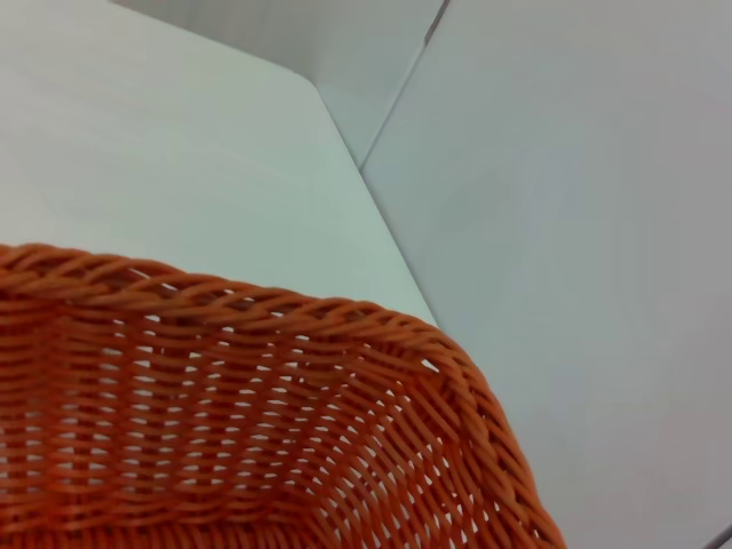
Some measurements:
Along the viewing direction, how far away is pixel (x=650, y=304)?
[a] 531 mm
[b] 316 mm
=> b
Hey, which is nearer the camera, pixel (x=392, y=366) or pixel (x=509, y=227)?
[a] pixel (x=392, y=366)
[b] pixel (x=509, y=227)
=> a
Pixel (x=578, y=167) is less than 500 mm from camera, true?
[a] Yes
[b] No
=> a
